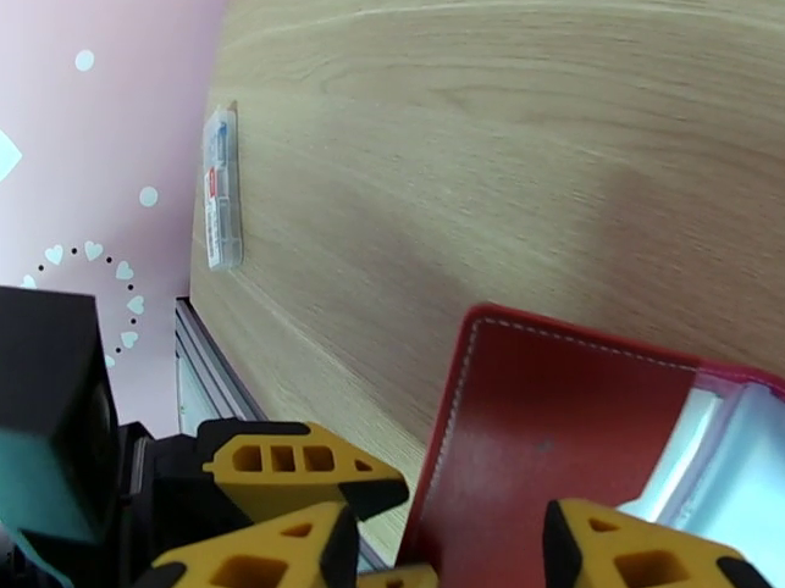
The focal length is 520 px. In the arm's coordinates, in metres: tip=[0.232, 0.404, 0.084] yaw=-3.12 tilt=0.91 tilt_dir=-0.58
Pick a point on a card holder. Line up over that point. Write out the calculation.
Card holder: at (557, 410)
Going straight down, the gripper lands at: (575, 464)
Gap right in the picture ~ -0.003 m
Gap up in the picture ~ 0.015 m
Picture right, in the arm's axes = (cos(yaw), sin(yaw)) = (cos(-3.12), sin(-3.12)) = (-1.000, -0.022)
Picture up, in the arm's axes = (-sin(yaw), cos(yaw)) = (0.022, -1.000)
Move = gap right * picture right + gap up * picture up = -0.003 * (-1.000, -0.022) + 0.015 * (0.022, -1.000) = (0.003, -0.015) m
New position = tip + move = (0.232, 0.404) + (0.003, -0.015) = (0.235, 0.389) m
Length of the move = sqrt(0.003**2 + (-0.015)**2) = 0.015 m
Lined up before the move (within 0.02 m)? 0.015 < 0.02, so yes
